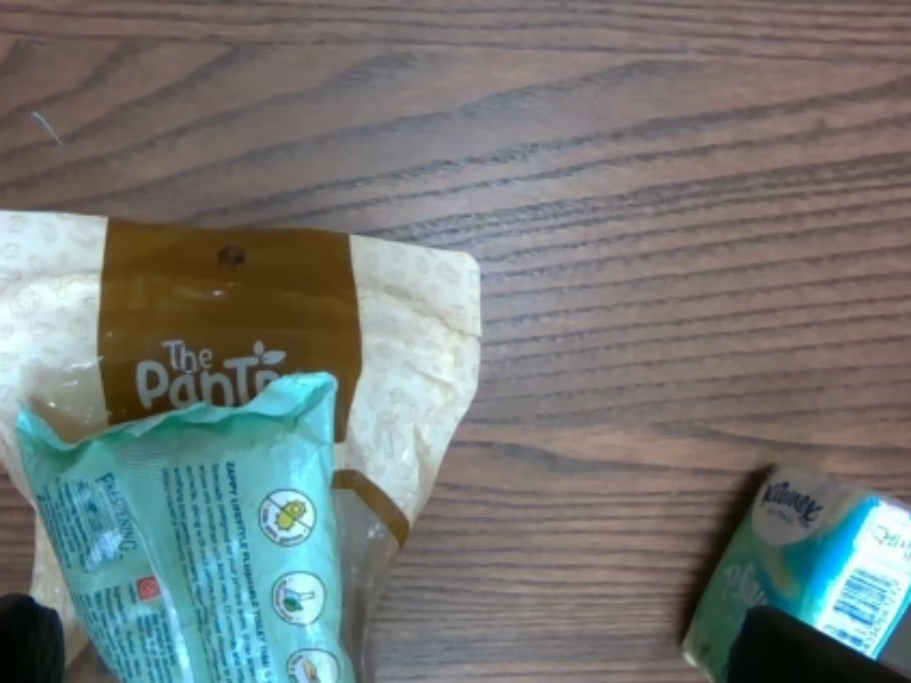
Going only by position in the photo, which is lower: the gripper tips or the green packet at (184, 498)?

The gripper tips are lower in the photo.

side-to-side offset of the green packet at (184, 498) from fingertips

Best guess: 0.045 metres left.

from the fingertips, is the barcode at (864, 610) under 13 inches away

yes

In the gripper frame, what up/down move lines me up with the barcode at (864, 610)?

You'd move 0.066 metres down.

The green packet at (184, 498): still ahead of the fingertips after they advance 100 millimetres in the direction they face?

no

